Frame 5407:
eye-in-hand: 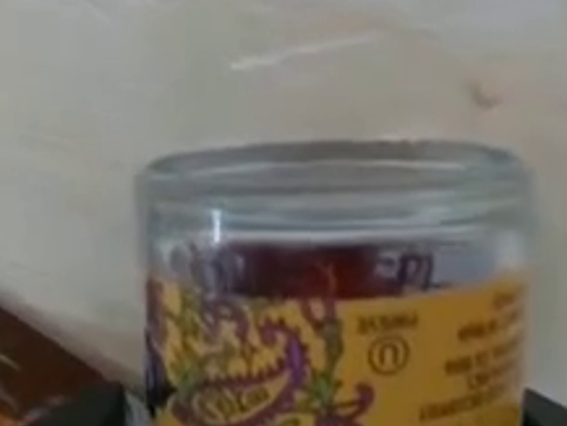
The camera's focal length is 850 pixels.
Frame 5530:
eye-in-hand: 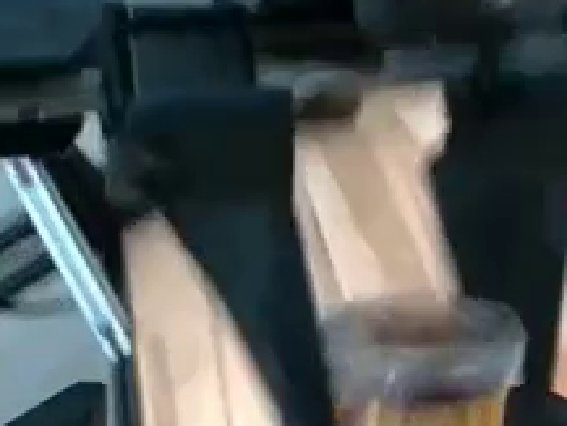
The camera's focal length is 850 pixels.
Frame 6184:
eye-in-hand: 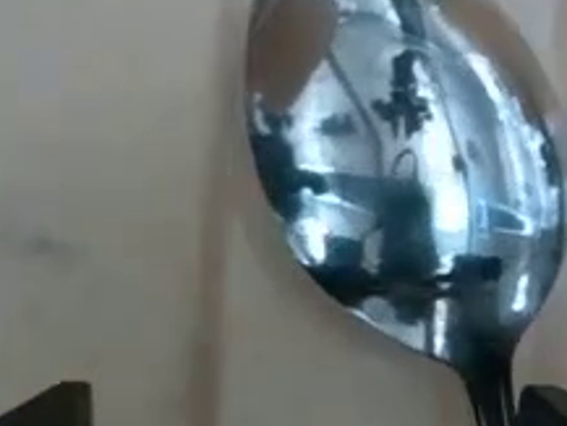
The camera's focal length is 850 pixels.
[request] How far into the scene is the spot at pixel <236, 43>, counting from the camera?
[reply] Close to 0.119 metres.
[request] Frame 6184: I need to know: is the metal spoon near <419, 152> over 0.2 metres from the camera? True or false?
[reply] false
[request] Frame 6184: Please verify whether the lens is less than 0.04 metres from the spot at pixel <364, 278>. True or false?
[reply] false
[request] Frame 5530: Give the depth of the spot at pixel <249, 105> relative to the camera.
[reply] About 0.150 metres from the camera.
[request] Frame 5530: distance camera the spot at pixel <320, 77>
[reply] Approximately 0.179 metres.
